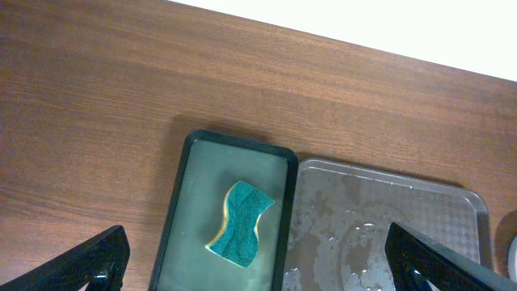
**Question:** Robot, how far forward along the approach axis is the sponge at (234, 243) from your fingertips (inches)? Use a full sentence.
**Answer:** The axial distance from the jaws to the sponge at (234, 243) is 8.5 inches.

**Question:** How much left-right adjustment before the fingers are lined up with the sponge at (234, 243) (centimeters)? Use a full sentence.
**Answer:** The left/right displacement of the sponge at (234, 243) relative to the tool tip is 3.6 centimeters left.

